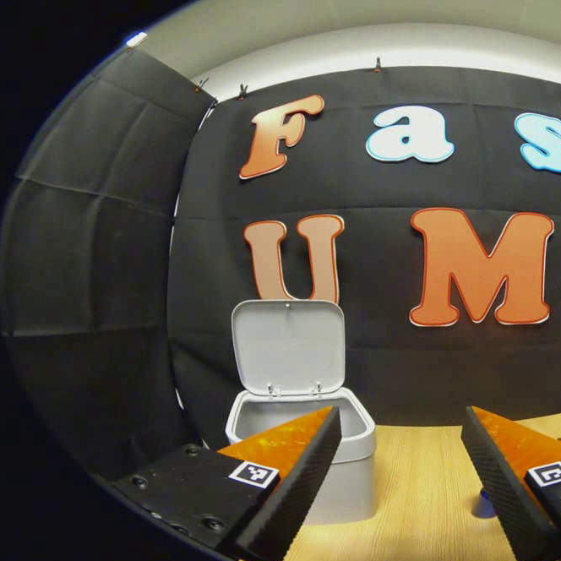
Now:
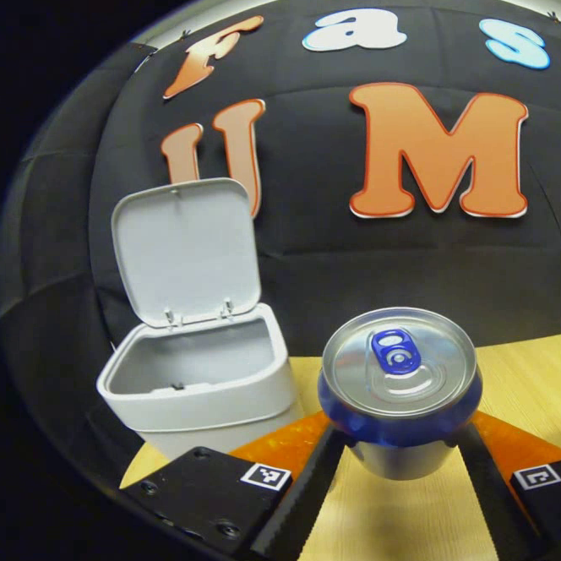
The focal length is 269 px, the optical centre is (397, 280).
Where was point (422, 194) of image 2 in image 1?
[465, 309]
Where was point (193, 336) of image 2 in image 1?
[284, 403]
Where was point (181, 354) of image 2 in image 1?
[270, 414]
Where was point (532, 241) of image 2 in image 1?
[554, 339]
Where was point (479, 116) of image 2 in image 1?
[513, 237]
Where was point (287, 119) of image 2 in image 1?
[360, 233]
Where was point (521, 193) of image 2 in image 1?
[545, 303]
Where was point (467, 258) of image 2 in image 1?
[500, 355]
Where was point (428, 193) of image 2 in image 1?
[470, 308]
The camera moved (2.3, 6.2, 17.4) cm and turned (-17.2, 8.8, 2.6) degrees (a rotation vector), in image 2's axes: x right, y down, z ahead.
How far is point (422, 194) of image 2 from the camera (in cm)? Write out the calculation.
In image 1: (465, 309)
Lens distortion: too large to triangulate
Depth by eye: about 52.7 cm
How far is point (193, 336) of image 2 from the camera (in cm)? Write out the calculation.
In image 1: (284, 403)
Lens distortion: too large to triangulate
Depth by eye: about 32.5 cm
